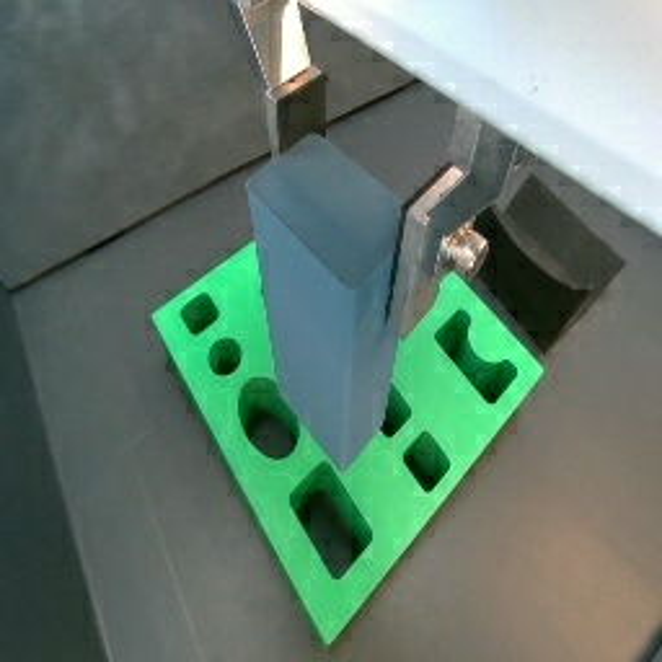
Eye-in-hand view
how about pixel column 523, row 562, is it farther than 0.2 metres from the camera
yep
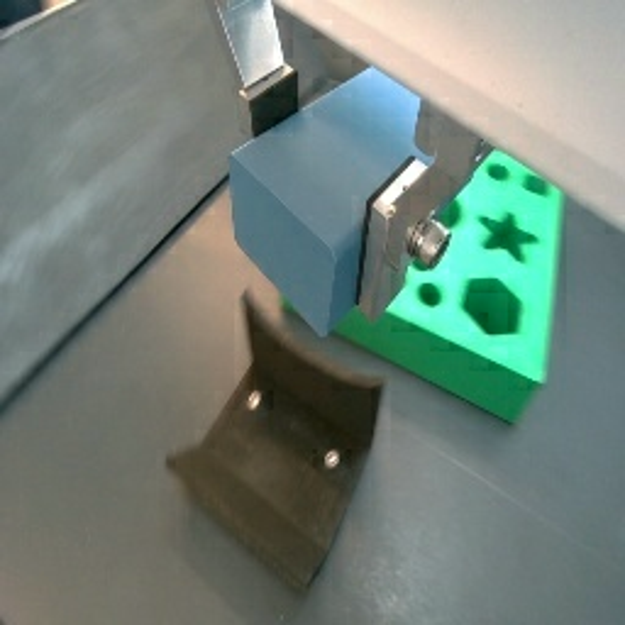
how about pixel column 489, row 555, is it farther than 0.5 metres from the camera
nope
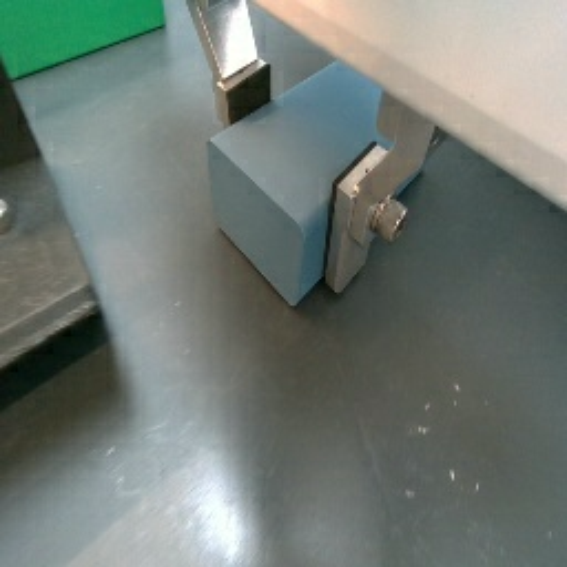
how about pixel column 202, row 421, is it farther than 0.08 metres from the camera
yep
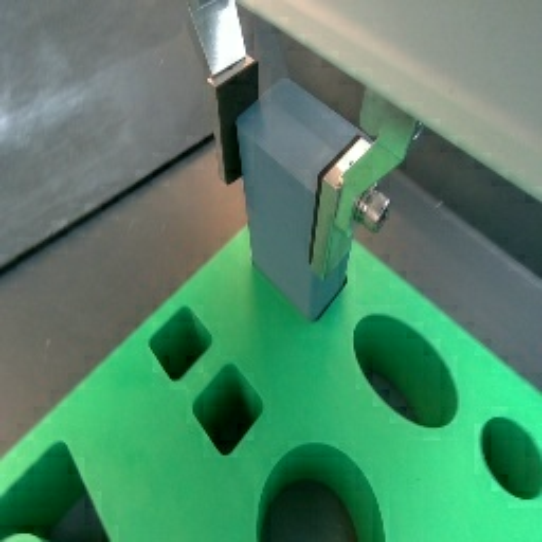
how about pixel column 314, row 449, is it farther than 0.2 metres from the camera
nope
